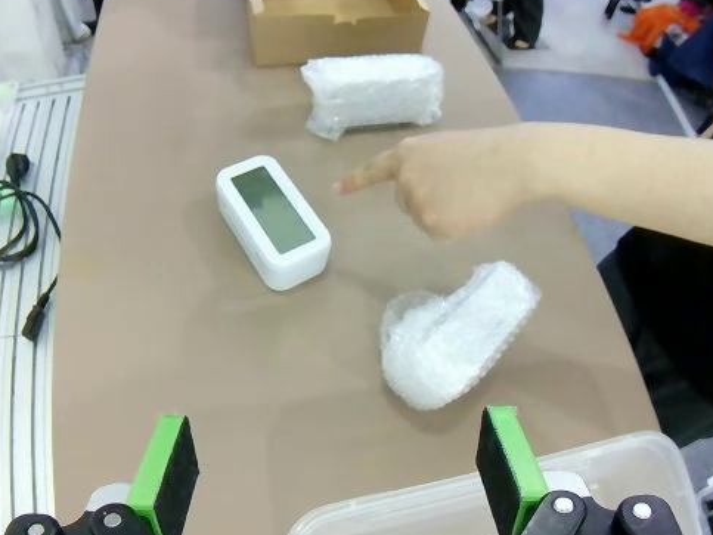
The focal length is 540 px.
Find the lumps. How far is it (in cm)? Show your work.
Position in the image: (371, 95)
Edge pixels: (370, 54), (375, 124)
Span in the image = √((375 - 370)² + (124 - 54)²) = 70 px
Actual span ≈ 8.6 cm
Distance from the camera = focal length × actual span / span in the image = 540 × 8.6 / 70 = 66.3 cm
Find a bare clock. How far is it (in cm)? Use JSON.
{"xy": [275, 219], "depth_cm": 51.8}
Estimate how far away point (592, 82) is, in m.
2.369
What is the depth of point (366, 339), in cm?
51.1
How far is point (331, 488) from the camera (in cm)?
43.4
